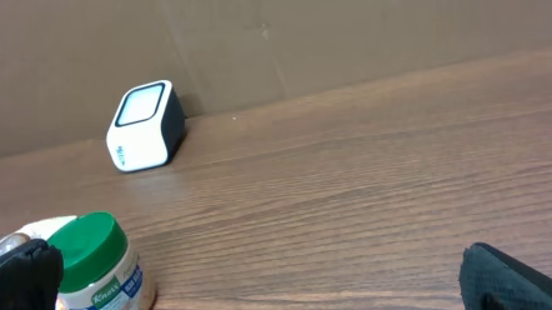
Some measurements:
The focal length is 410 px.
lateral/vertical alignment correction for the jar at (106, 289)
No need to be exact.

left by 12 cm, then down by 18 cm

Along the approach vector, what's the offset from the TCP to the jar at (106, 289)? No need to be exact.

15 cm

